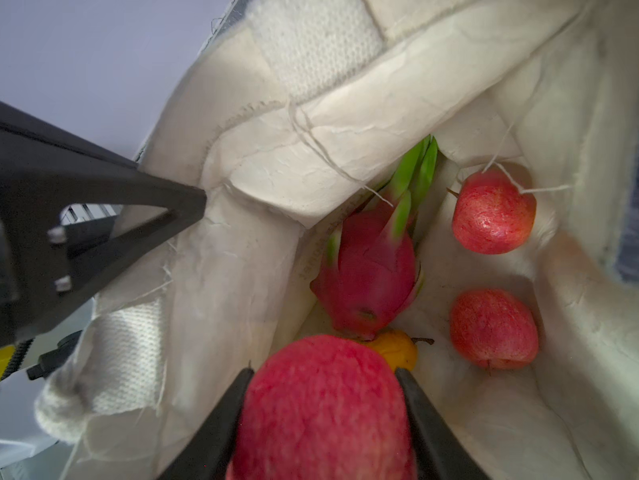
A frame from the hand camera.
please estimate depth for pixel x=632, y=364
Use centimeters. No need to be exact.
15 cm.
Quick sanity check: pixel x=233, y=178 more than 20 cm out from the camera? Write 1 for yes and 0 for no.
0
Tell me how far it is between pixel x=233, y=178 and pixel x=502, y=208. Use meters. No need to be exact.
It comes to 0.19 m.
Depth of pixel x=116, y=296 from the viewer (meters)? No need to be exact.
Somewhere near 0.11 m.
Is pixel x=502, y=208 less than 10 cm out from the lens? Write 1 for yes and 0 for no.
0
